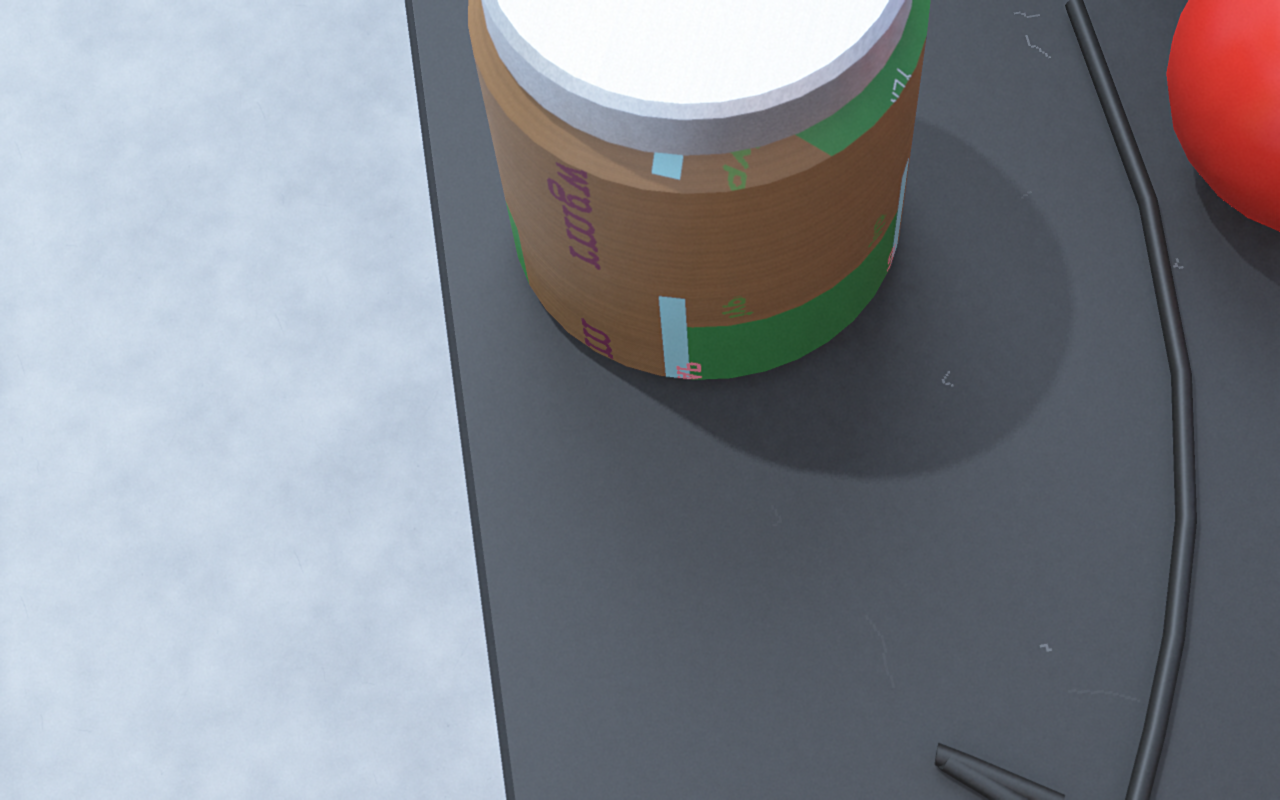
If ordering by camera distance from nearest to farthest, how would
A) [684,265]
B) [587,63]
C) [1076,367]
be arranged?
[587,63] → [684,265] → [1076,367]

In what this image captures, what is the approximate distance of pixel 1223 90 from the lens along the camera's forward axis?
38.0 cm

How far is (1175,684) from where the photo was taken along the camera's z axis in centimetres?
37.2

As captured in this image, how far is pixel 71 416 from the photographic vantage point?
130.8cm

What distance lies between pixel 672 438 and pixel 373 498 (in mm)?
886

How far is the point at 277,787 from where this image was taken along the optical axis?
1186 millimetres

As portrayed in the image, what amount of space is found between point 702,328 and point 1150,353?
3.94 inches

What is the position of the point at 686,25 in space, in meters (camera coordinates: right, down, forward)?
(0.008, -0.065, 0.328)

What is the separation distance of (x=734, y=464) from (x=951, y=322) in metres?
0.058

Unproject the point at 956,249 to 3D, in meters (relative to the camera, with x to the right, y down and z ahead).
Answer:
(0.070, -0.033, 0.420)

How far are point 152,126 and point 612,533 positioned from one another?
3.613ft

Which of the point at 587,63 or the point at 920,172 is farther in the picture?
the point at 920,172

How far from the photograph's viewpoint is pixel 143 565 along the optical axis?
125.6 centimetres

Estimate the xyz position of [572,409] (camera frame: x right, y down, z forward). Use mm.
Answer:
(-15, 2, 408)

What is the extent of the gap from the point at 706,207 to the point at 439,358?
0.983 metres

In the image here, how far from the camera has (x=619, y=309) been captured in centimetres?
38.3

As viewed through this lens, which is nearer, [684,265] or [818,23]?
[818,23]

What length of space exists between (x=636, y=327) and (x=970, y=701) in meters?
0.100

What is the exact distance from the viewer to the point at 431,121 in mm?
443

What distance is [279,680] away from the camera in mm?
1216

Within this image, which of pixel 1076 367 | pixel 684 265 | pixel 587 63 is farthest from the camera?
pixel 1076 367

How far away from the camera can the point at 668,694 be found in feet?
1.245
